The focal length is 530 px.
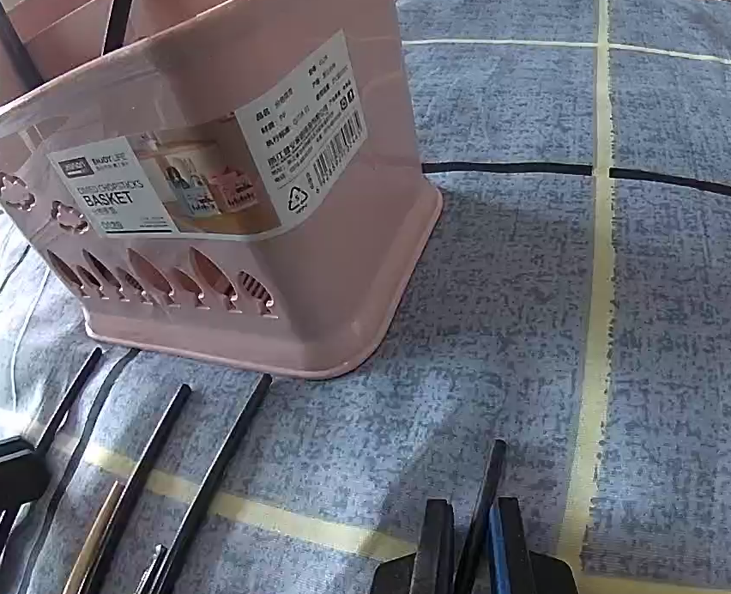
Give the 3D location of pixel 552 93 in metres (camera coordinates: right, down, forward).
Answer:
(0.089, -0.107, 0.243)

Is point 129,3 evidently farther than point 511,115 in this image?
No

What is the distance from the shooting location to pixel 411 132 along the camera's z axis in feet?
0.59

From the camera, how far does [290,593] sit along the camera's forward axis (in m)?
0.12

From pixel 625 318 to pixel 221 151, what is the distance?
0.12 metres

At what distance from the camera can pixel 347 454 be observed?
13.8cm

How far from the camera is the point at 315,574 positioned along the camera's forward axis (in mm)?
118

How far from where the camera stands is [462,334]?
154 millimetres

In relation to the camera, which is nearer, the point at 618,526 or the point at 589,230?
the point at 618,526

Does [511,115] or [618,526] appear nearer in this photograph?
[618,526]

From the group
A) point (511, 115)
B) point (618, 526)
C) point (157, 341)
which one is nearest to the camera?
point (618, 526)

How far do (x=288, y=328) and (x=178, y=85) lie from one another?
0.259 ft

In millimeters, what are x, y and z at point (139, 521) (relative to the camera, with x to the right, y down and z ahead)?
(-73, 65, 142)

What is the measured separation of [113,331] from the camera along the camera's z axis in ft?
0.66

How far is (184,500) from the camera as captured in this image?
14.4cm

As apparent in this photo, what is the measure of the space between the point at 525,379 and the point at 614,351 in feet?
0.09

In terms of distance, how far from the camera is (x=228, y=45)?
0.09m

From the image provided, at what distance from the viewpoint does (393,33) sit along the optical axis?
6.01 inches

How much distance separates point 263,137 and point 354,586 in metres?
0.10

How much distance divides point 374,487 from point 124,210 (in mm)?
102

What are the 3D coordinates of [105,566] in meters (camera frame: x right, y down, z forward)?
(-0.086, 0.077, 0.135)

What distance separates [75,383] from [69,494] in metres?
0.05

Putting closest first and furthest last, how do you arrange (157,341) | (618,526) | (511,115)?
(618,526), (157,341), (511,115)
